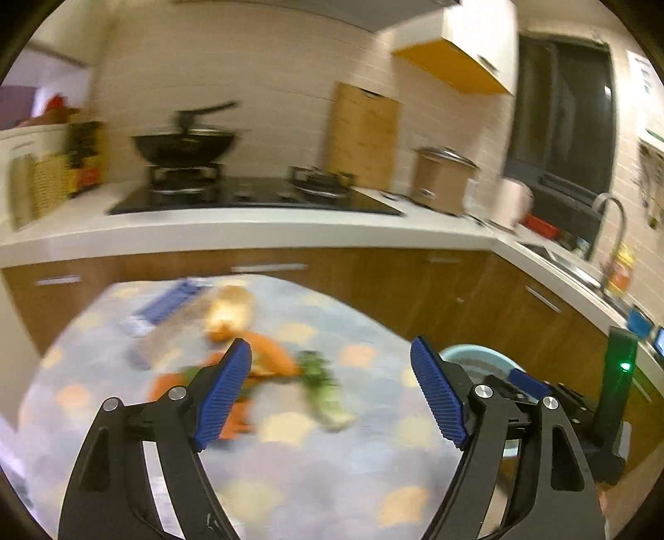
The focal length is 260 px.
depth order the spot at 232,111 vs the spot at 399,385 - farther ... The spot at 232,111
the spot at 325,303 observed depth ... 432 mm
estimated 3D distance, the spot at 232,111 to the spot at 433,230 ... 805 mm
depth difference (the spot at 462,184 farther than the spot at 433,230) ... 210 mm
